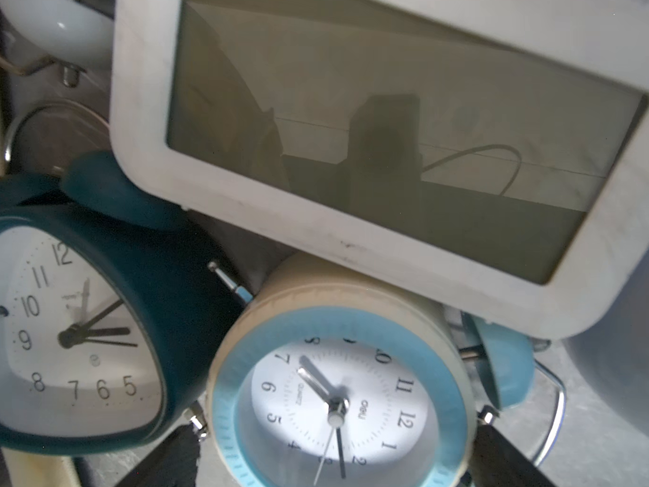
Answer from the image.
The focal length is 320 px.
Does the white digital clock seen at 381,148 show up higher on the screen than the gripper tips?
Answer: Yes.
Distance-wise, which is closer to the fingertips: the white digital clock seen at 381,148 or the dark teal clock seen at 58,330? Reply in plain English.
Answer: The white digital clock is nearer.
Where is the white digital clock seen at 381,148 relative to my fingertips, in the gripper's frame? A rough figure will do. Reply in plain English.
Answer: You'd move 1 cm right, 8 cm up and 2 cm forward.
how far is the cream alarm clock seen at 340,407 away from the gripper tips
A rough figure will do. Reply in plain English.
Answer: Close to 1 cm.
